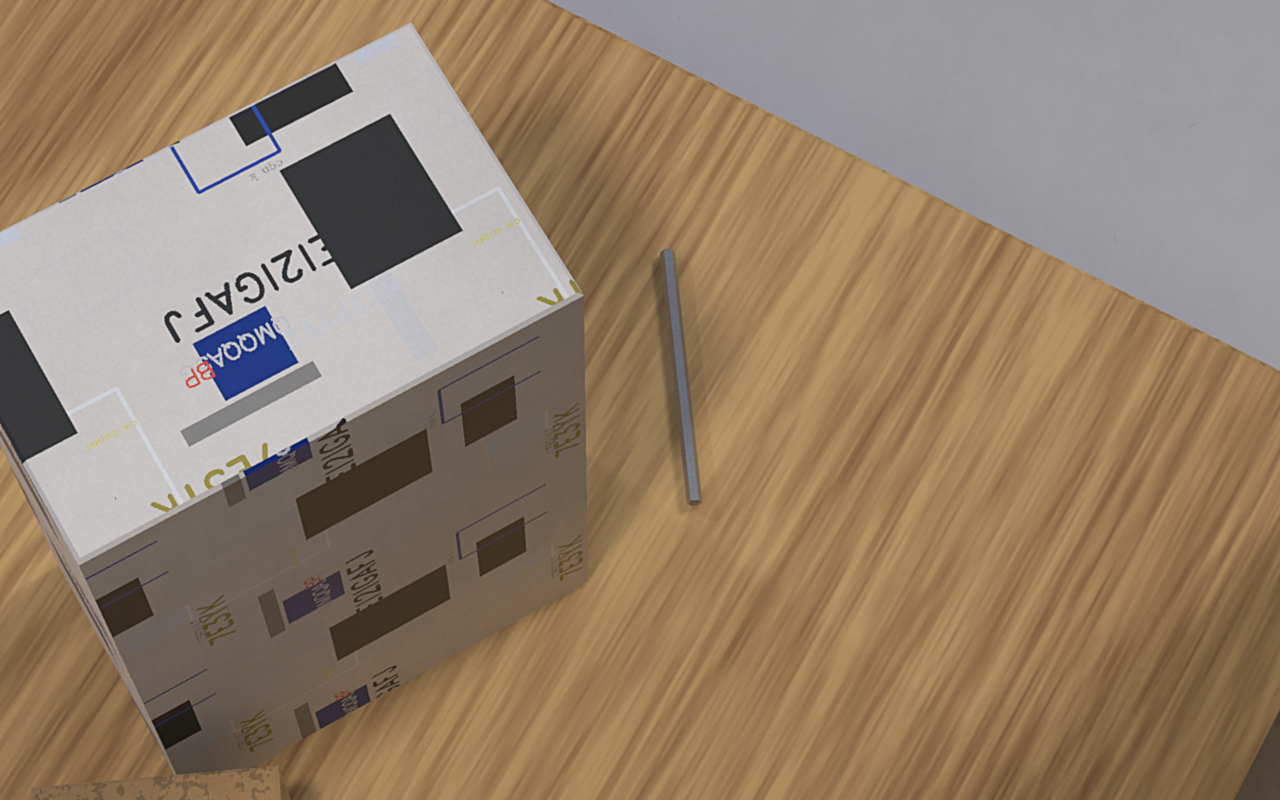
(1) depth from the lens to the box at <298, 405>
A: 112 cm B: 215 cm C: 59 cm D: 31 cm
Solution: C
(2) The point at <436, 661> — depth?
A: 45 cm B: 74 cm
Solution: B
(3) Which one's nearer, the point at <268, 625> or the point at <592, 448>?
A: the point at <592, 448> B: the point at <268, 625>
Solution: B
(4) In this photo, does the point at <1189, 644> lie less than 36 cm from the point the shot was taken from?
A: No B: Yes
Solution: A
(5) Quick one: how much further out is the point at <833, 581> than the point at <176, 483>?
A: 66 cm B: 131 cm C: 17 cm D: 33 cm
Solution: C
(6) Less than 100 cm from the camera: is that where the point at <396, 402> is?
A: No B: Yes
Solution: B
